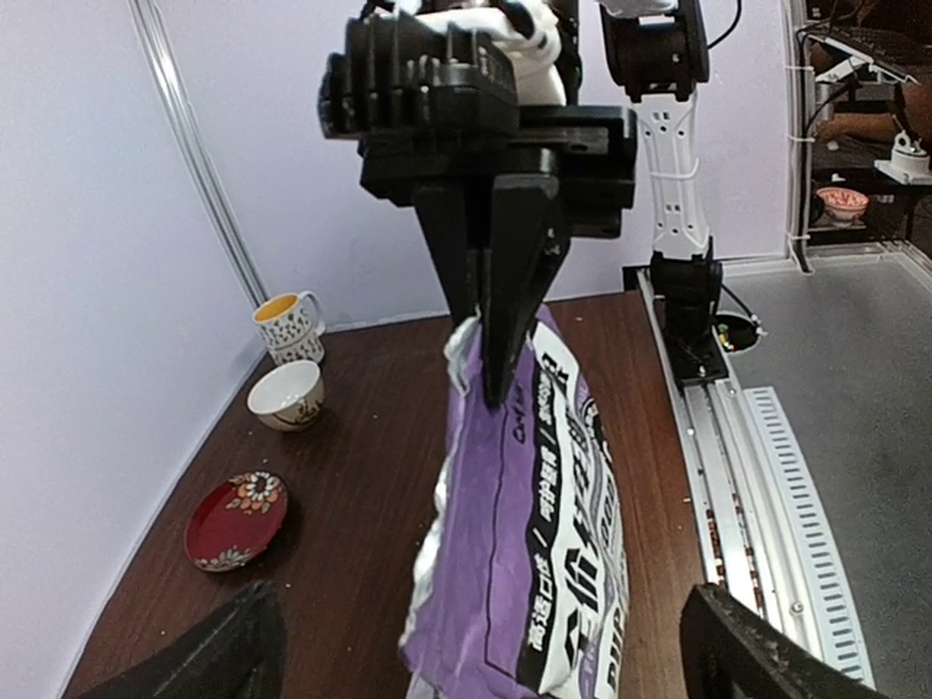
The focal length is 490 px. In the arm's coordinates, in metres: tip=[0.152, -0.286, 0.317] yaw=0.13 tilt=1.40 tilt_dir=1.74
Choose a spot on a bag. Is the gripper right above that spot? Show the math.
Bag: pixel (519, 603)
Where the gripper would land: (524, 680)
Gap right in the picture ≈ -0.001 m
Gap up in the picture ≈ 0.025 m
Picture right, in the arm's axes = (cos(yaw), sin(yaw)) = (cos(0.13), sin(0.13)) = (0.992, 0.130)
Picture up, in the arm's axes = (-sin(yaw), cos(yaw)) = (-0.130, 0.992)
Move = gap right × picture right + gap up × picture up = -0.001 × (0.992, 0.130) + 0.025 × (-0.130, 0.992) = (-0.004, 0.025) m
Goal = tip + move = (0.152, -0.286) + (-0.004, 0.025) = (0.148, -0.261) m
Length of the move = √((-0.004)² + 0.025²) = 0.025 m
Lined up (within 0.02 m)? 0.025 ≥ 0.02, so no
